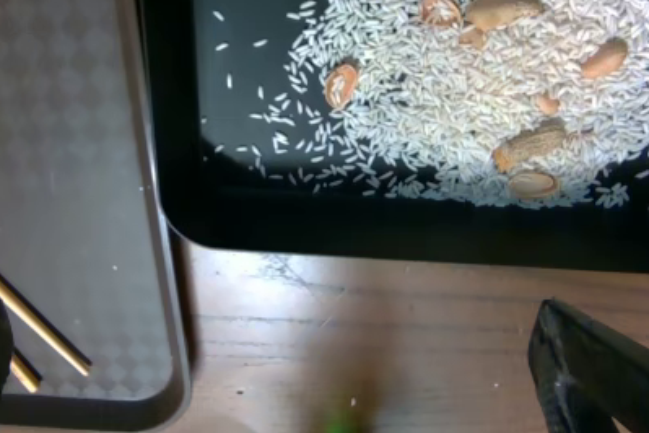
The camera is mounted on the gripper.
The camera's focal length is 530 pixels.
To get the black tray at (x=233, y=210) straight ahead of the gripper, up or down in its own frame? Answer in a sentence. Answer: In the tool frame, the vertical direction toward the black tray at (x=233, y=210) is down.
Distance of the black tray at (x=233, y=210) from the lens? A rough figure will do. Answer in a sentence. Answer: Relative to the camera, the black tray at (x=233, y=210) sits at a depth of 26 cm.
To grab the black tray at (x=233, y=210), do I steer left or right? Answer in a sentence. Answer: Horizontally, the black tray at (x=233, y=210) is offset from the gripper to the left.
